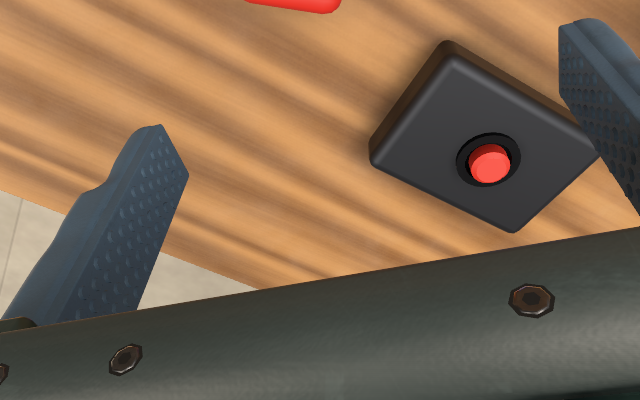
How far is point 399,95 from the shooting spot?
38.1cm

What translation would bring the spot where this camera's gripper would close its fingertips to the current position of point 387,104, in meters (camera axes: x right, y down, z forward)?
(0.040, -0.044, 0.235)

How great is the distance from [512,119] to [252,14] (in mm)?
186

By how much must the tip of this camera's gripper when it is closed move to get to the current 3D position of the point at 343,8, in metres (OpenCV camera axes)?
(0.006, -0.099, 0.193)

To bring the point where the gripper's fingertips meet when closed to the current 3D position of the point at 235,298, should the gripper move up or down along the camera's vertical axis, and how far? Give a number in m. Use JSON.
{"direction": "down", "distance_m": 0.039}

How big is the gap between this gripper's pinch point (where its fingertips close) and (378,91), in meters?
0.24

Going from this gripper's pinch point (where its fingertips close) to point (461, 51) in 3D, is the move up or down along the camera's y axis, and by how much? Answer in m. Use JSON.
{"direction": "up", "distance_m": 0.069}

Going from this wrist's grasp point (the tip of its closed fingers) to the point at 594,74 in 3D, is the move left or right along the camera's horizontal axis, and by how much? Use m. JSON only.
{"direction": "right", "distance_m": 0.050}

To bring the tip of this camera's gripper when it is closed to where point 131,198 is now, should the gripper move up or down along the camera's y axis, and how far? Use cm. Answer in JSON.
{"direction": "down", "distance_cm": 2.6}

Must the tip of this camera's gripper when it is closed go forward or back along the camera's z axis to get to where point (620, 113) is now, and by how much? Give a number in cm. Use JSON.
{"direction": "back", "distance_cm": 4.7}

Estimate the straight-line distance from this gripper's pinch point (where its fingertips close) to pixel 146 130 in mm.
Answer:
60

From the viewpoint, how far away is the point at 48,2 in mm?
348

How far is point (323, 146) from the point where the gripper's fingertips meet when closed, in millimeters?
261

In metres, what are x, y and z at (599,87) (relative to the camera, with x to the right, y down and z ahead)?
(0.060, -0.024, 0.112)

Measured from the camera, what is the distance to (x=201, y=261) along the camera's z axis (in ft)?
1.63

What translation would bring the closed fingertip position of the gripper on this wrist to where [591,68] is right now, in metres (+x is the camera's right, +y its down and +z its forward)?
(0.050, -0.003, -0.035)

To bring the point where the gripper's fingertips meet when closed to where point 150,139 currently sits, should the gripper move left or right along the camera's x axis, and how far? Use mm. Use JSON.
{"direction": "left", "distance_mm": 57}

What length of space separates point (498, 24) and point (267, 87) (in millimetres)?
163

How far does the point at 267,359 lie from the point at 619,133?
0.08 metres

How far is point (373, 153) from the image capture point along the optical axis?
0.38 metres
